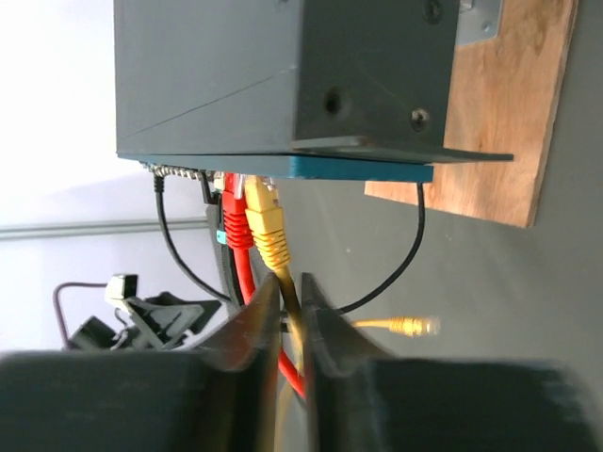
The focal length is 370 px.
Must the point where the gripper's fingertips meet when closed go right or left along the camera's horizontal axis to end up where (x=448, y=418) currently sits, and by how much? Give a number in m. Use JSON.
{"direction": "right", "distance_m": 0.016}

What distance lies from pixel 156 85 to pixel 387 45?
16.7 centimetres

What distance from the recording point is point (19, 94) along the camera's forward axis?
619 millimetres

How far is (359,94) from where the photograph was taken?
8.0cm

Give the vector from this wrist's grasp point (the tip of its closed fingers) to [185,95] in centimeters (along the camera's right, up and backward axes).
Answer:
(-4.6, 7.7, -0.8)

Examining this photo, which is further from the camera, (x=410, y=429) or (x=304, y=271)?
(x=304, y=271)

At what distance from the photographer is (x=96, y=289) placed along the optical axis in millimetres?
999

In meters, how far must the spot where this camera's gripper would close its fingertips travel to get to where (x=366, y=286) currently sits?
0.408

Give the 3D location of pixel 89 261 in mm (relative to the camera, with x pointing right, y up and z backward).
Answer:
(-592, -89, -1021)

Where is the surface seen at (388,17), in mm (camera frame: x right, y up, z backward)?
(19, 46, -80)

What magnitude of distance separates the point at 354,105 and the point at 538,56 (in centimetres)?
33.2

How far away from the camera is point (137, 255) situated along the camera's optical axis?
3.575ft

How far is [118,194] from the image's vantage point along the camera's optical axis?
96.1cm

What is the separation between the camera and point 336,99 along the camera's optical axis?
0.257ft

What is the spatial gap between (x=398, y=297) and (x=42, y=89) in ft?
2.207

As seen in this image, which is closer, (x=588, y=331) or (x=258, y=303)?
(x=258, y=303)

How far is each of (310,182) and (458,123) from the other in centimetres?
30.3

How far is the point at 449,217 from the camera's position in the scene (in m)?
0.415

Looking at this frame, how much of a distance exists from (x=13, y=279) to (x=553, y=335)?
1122 mm

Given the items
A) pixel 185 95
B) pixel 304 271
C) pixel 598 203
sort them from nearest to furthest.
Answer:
pixel 185 95
pixel 598 203
pixel 304 271

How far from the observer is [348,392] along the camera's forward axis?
0.032m

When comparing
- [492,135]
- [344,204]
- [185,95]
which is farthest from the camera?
[344,204]

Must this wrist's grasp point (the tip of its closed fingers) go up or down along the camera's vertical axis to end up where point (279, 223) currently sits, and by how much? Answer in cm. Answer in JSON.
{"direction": "up", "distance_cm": 2.2}

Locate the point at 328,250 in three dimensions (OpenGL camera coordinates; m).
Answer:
(0.045, -0.036, -0.615)

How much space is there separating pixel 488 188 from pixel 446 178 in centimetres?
5.0

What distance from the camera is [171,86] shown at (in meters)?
0.177

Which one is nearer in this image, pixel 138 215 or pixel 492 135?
pixel 492 135
